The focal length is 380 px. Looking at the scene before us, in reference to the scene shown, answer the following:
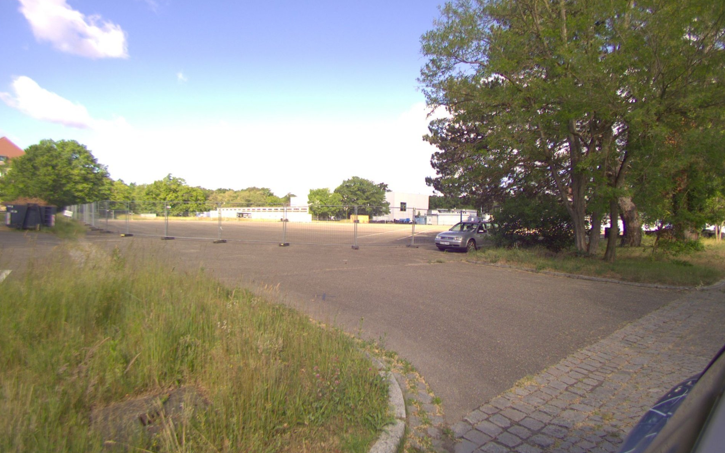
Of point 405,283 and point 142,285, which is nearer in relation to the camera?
point 142,285

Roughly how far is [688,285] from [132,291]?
484 inches

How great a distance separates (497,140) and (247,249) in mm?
10446

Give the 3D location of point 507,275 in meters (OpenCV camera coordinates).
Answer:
(3.99, 1.30, 10.41)

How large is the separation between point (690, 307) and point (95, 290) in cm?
993

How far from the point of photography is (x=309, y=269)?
10415mm

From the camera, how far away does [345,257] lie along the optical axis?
1381 centimetres

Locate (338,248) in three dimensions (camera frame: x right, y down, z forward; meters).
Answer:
(-1.07, 0.97, 17.18)

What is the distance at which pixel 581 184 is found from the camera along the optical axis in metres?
13.2

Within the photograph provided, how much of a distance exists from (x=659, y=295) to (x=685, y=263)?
5.52 m

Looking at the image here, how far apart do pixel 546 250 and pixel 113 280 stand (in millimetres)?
13756

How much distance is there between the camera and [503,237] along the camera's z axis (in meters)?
15.3

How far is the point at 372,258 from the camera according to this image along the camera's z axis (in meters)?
13.8

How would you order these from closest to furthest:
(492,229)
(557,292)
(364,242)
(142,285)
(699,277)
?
(142,285), (557,292), (699,277), (492,229), (364,242)

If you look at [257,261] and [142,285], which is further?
[257,261]

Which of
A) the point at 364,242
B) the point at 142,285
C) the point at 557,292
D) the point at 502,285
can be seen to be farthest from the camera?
the point at 364,242

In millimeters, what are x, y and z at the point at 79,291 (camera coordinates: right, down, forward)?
(-3047, 680, 4036)

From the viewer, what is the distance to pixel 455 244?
17128mm

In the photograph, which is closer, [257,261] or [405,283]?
[405,283]

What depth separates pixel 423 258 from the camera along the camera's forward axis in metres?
14.5

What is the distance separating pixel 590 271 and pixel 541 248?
3.24m

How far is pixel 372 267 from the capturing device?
36.5 ft

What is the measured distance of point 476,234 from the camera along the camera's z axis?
1753cm
